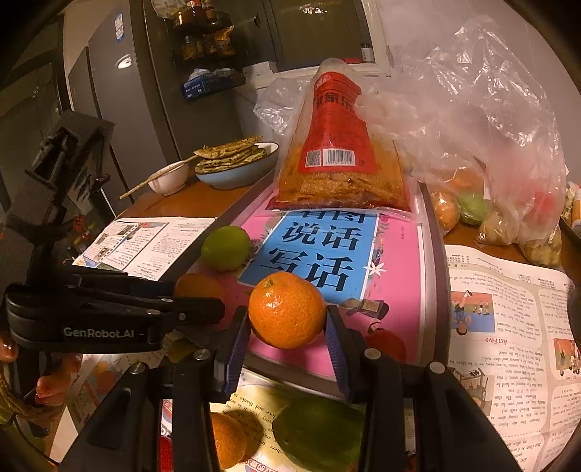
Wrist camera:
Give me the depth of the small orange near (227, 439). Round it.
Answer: Maybe 9 centimeters.
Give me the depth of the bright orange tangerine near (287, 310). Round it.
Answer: Maybe 10 centimeters.
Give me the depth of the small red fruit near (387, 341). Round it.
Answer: Maybe 11 centimeters.
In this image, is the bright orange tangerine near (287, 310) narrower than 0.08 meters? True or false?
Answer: True
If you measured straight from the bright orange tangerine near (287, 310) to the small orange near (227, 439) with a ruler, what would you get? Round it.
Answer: About 8 centimeters.
